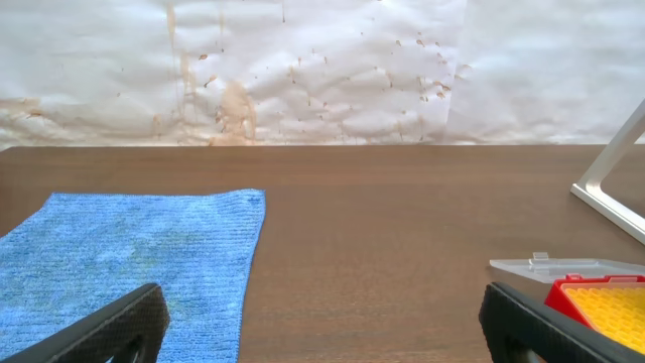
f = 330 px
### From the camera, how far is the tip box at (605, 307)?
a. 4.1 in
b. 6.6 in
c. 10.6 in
c. 10.6 in

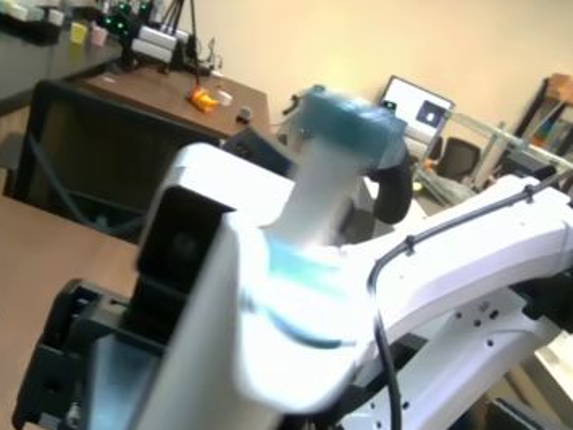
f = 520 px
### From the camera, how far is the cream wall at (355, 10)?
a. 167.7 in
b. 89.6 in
a. 167.7 in

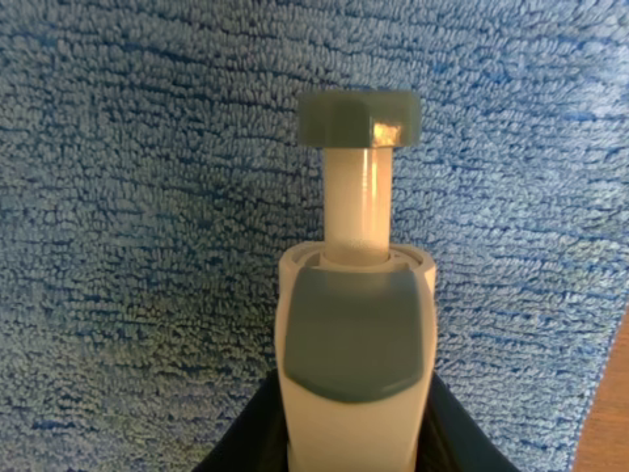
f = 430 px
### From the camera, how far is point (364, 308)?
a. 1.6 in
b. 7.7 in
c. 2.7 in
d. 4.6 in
c. 2.7 in

